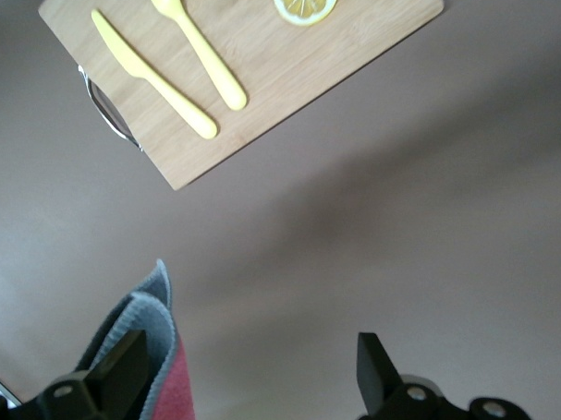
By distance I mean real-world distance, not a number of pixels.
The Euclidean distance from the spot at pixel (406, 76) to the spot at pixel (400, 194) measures 117 mm.
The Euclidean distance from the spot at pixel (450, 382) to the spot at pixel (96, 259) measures 522 mm.
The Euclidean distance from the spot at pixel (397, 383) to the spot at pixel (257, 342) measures 432 mm.
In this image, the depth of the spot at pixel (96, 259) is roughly 530 mm.
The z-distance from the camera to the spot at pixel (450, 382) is 460 mm.
